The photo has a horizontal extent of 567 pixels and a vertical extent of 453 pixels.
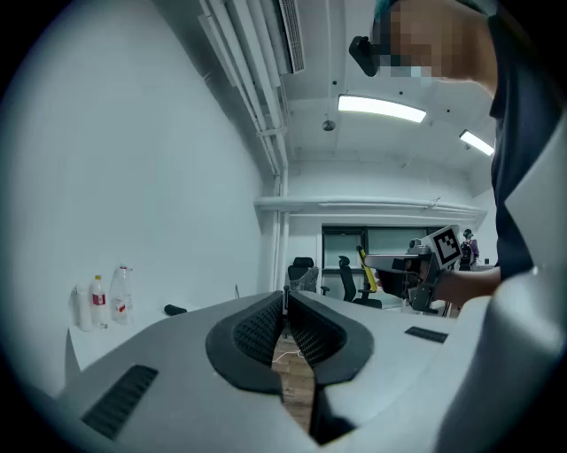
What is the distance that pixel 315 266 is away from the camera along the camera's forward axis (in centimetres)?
236.6

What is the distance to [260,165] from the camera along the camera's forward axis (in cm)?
252.6

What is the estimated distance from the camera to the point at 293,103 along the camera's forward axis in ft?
5.665

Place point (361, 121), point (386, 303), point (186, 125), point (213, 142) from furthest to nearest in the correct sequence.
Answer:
point (386, 303), point (361, 121), point (213, 142), point (186, 125)

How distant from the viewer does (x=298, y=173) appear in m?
2.637

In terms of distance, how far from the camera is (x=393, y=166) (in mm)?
2581

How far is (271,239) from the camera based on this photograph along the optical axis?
2.595 metres

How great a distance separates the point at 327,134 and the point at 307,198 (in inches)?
58.32

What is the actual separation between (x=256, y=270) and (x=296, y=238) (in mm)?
951

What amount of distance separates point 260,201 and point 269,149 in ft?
2.871

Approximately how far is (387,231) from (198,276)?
3461mm

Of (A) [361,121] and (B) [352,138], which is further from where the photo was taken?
(B) [352,138]

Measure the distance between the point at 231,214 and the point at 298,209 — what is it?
1165 millimetres

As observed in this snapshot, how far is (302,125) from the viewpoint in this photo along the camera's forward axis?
83.65 inches

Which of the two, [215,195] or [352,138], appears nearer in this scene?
[215,195]

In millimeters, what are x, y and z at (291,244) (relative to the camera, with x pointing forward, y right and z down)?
(2488, 108, 353)

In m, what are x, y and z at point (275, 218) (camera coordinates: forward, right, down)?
(2.461, -0.189, -0.130)

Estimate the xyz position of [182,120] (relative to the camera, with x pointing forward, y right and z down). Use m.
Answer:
(0.738, -0.814, -0.841)

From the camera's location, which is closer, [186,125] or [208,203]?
[186,125]

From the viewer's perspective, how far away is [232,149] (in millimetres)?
1511

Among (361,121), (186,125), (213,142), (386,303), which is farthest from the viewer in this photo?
(386,303)

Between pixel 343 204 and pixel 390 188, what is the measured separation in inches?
59.99

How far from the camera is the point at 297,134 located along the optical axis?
234.8cm
